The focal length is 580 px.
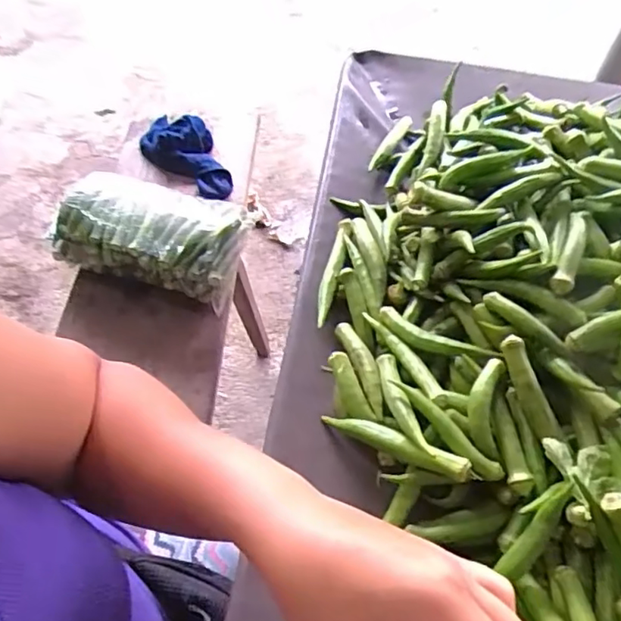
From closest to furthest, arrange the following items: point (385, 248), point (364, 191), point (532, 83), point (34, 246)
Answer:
point (385, 248) < point (364, 191) < point (532, 83) < point (34, 246)

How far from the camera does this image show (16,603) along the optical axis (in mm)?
262

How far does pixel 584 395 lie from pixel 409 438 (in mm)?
139

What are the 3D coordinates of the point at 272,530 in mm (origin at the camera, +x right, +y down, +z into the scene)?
(-18, 103, 272)

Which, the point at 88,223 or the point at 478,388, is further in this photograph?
the point at 88,223

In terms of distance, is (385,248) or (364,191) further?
(364,191)

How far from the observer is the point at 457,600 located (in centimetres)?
24.0

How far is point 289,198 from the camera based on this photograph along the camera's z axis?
1.669m

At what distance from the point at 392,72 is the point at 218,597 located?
708 mm

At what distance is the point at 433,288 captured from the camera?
0.558 meters

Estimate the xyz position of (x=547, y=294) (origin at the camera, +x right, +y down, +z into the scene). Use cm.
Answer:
(20.1, -1.3, 49.4)

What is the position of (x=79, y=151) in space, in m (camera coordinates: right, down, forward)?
(-0.662, -0.454, 1.664)

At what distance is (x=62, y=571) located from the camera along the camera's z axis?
0.297 metres

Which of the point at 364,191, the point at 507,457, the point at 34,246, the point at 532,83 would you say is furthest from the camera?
the point at 34,246

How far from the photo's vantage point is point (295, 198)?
1669 millimetres

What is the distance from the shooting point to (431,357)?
534mm

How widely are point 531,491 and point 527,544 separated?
0.042m

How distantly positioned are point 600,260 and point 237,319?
0.976 metres

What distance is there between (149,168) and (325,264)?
0.591 metres

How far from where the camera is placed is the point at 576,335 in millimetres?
478

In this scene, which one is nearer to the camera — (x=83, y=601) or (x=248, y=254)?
(x=83, y=601)

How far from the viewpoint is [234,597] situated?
0.445 metres

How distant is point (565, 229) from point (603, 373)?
135 mm
